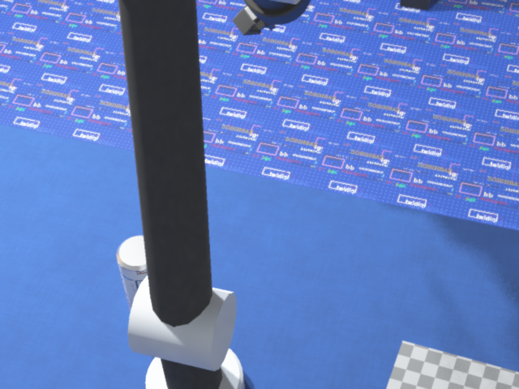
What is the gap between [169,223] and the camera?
1.128 meters

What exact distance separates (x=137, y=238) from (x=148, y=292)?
140mm

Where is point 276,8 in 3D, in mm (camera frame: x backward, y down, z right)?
(-1293, -210, 19)

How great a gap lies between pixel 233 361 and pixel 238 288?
136 mm

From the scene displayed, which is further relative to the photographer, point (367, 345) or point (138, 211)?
point (138, 211)

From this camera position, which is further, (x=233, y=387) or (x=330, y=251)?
(x=330, y=251)

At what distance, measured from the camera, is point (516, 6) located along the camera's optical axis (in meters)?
2.869

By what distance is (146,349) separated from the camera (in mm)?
1249

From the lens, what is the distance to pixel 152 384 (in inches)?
53.33

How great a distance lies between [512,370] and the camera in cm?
137.6

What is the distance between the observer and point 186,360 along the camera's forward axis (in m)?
1.241

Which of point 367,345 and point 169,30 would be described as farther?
point 367,345

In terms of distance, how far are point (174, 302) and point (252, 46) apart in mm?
1701

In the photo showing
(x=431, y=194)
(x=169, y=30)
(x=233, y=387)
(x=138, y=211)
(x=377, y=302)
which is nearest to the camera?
(x=169, y=30)

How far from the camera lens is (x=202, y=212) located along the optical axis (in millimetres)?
1142

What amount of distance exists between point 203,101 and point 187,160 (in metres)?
1.645

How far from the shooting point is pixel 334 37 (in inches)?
111.63

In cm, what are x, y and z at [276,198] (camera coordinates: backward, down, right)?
(-157.6, 0.5, 2.4)

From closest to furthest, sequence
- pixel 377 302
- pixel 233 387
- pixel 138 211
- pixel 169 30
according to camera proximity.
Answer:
pixel 169 30
pixel 233 387
pixel 377 302
pixel 138 211

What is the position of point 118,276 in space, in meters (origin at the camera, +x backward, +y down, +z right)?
(-1.505, 0.108, -0.185)

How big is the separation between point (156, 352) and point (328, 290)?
304 mm

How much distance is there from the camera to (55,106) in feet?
8.977

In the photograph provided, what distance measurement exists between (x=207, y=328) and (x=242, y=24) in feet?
1.257
